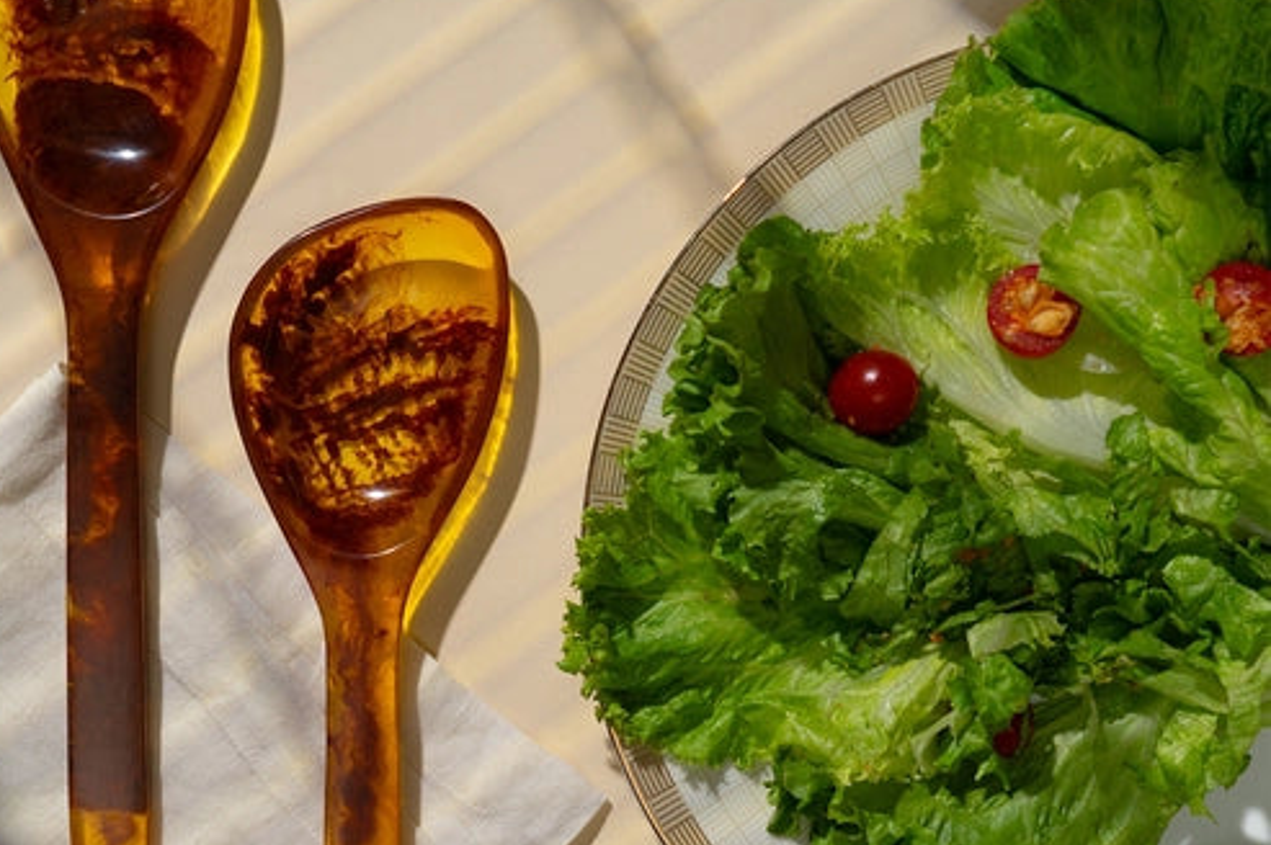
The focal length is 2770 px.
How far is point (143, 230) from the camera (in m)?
0.807
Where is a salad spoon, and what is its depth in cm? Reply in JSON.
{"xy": [104, 215], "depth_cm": 80.9}
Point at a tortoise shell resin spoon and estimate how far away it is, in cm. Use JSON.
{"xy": [362, 539], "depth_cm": 79.4}
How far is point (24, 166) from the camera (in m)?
0.813
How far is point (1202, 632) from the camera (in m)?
0.706
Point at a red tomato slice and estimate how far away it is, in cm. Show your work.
Pixel: (1029, 313)
Opposite edges: (999, 279), (1060, 346)
Span in pixels = √((1060 - 999)² + (346 - 279)²) = 91 px
Actual span ≈ 2.4 cm
Depth = focal length × actual span / span in pixels = 2770 × 2.4 / 91 = 73.1 cm
